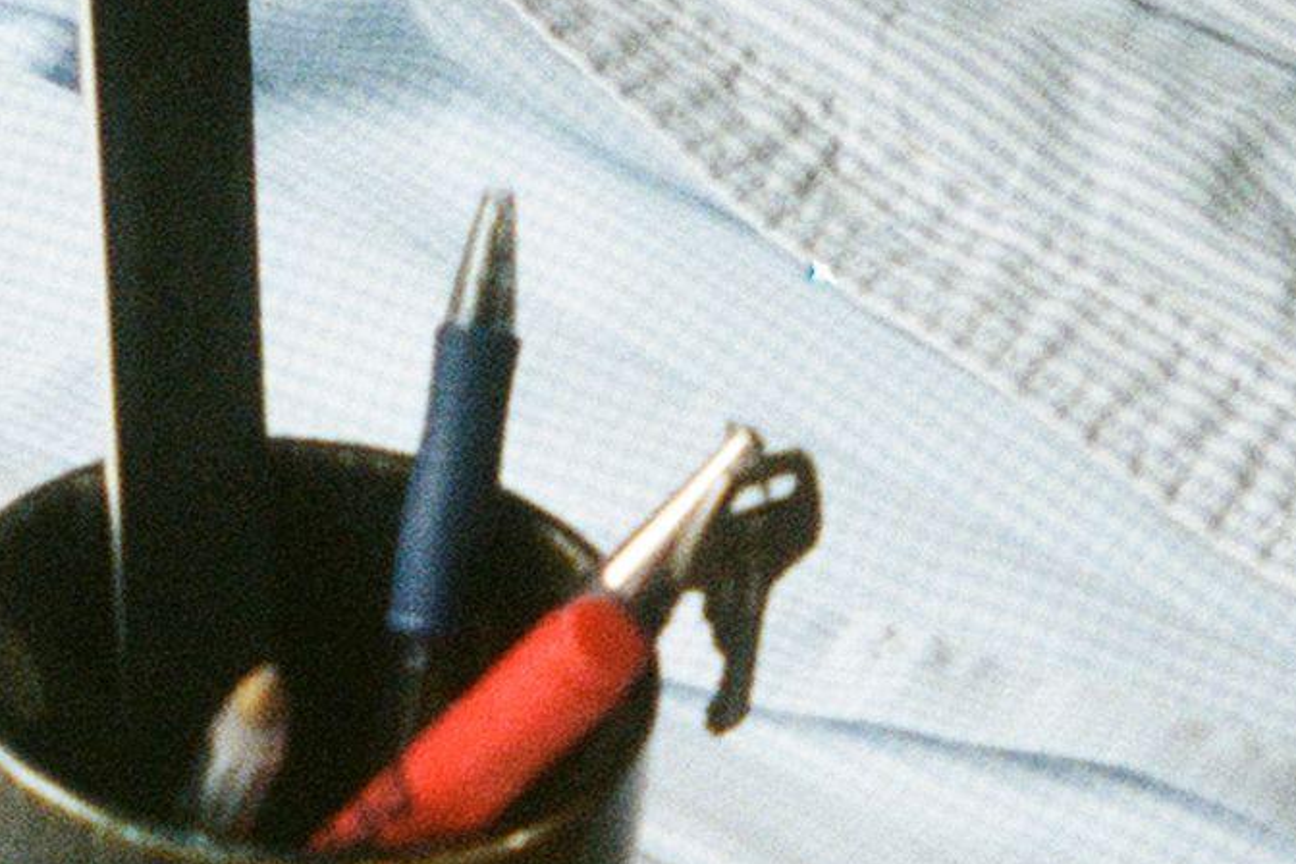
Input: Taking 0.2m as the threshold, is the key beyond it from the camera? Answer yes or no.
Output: Yes
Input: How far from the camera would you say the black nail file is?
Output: 0.485m
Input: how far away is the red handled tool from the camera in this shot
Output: 0.488m
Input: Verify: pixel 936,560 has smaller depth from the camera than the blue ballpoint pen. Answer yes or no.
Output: No
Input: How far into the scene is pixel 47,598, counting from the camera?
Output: 0.517m
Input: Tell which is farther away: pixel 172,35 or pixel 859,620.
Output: Pixel 859,620
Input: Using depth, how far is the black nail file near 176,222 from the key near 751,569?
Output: 0.083m
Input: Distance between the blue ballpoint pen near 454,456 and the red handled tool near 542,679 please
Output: 0.038m
